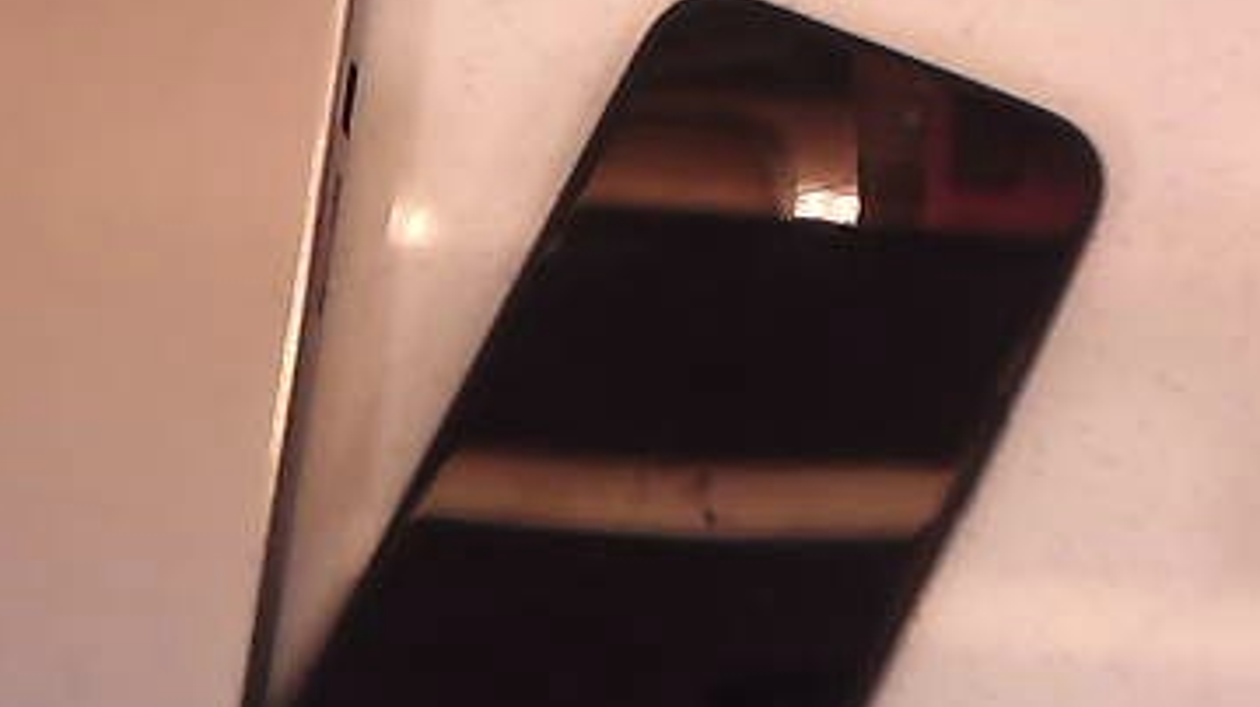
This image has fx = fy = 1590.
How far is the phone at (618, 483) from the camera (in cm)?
25.1
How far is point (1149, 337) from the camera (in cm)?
25.6
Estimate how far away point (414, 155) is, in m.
0.289
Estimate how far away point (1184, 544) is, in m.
0.247
